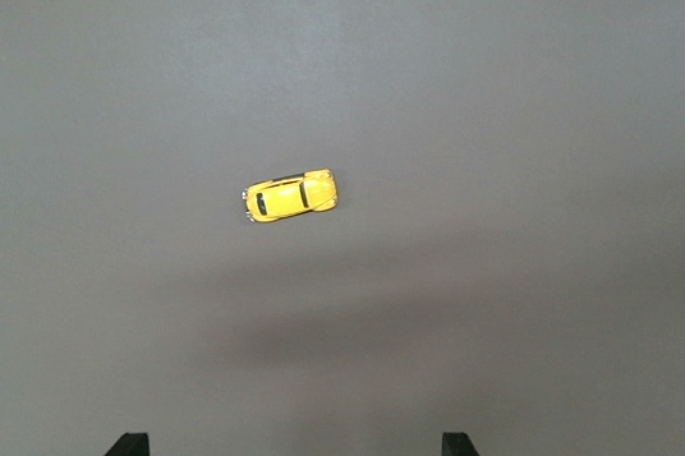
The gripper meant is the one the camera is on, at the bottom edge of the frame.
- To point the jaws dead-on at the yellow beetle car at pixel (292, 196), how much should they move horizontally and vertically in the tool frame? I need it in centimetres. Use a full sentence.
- To center the yellow beetle car at pixel (292, 196) on the tool axis, the gripper moves 3.2 centimetres left and 9.2 centimetres up.
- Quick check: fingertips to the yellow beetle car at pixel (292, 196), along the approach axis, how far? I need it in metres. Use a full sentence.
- The approach-axis offset between the TCP and the yellow beetle car at pixel (292, 196) is 0.409 metres.
